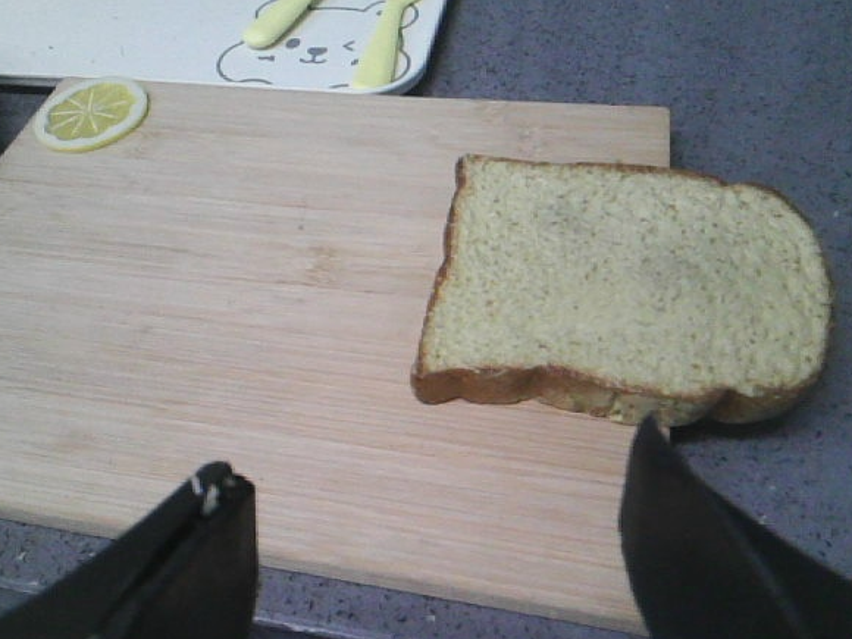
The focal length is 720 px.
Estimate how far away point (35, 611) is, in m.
0.07
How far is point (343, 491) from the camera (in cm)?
24.7
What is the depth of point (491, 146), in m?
0.34
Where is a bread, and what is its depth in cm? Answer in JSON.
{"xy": [627, 290], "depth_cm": 26.3}
